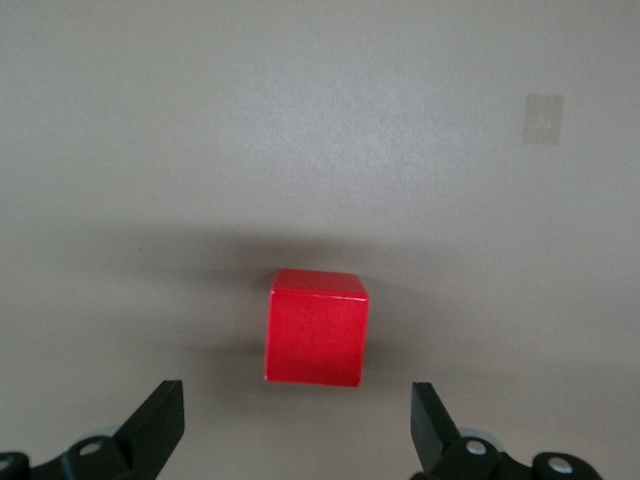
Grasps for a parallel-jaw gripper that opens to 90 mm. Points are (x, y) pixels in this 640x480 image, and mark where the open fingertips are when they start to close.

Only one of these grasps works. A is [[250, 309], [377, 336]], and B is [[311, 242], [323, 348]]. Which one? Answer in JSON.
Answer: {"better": "A", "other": "finger_hits_object"}

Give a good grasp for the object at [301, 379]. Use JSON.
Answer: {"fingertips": [[252, 314], [377, 324]]}

